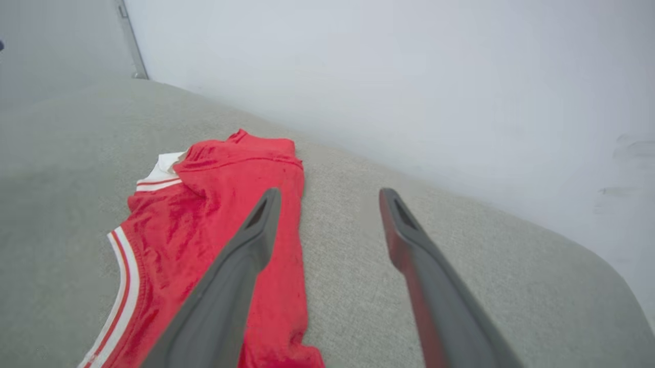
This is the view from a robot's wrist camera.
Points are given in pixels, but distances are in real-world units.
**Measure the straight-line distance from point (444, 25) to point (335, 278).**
46.8 cm.

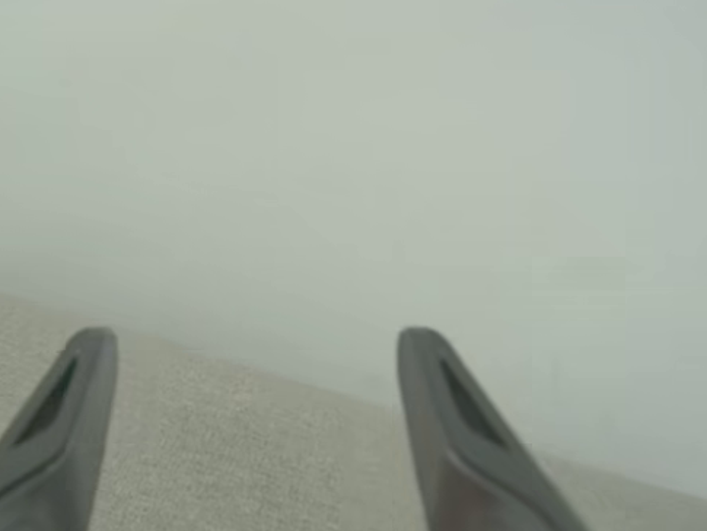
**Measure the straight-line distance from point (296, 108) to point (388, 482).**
32.1 cm.

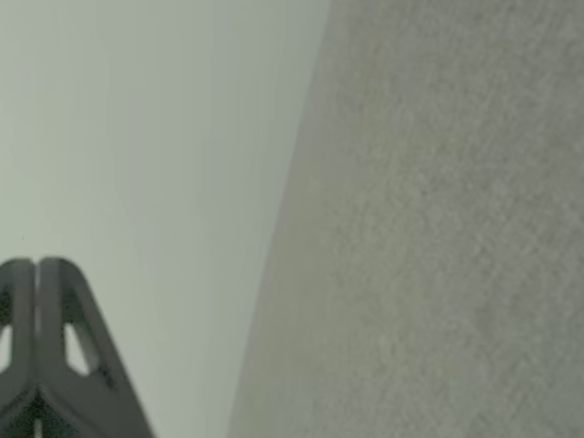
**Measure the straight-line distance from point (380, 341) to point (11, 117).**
41.9 cm.

